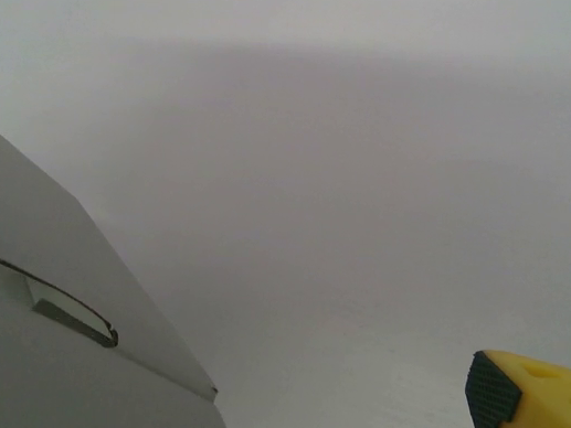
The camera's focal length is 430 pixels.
**Next: the point at x=193, y=25 or the point at x=209, y=200, which is closer to the camera?**
The point at x=209, y=200

**Compute the depth of the point at x=418, y=192 in camera coordinates. I need it in inches. No need to be exact.**
8 inches

**Of the point at x=404, y=310 and the point at x=326, y=198, which sits deeper in the scene?**
The point at x=326, y=198

